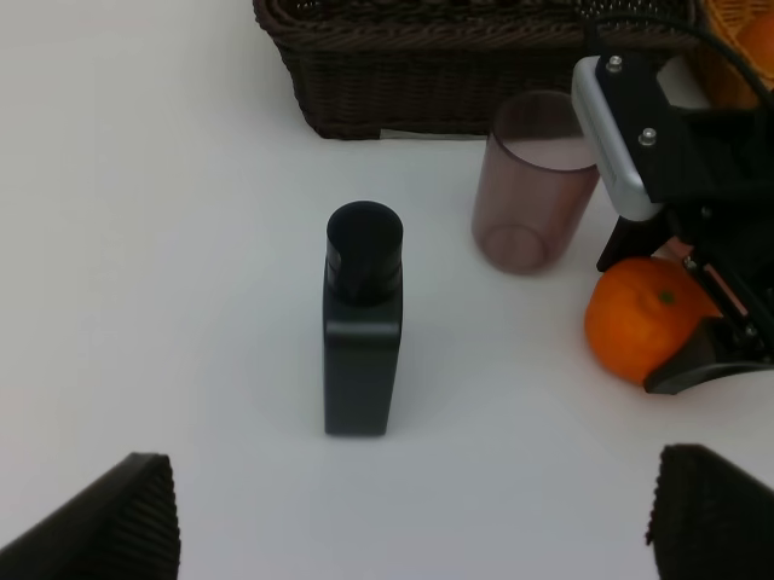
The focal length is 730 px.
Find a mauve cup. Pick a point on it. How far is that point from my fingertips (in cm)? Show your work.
Where the fingertips would meet: pixel (413, 472), depth ≈ 12.4 cm
Mauve cup: pixel (532, 195), depth ≈ 39.9 cm
Ahead = object depth − fingertip depth = 39.9 − 12.4 = 27.5 cm
Right of the fingertips ≈ 7.2 cm
Down from the fingertips ≈ -8.4 cm
Straight-line distance = √(ahead² + right² + down²) = √(27.5² + 7.2² + (-8.4)²) = 29.6 cm
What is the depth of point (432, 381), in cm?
42.2
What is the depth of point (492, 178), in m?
0.413
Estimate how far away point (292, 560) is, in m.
0.355
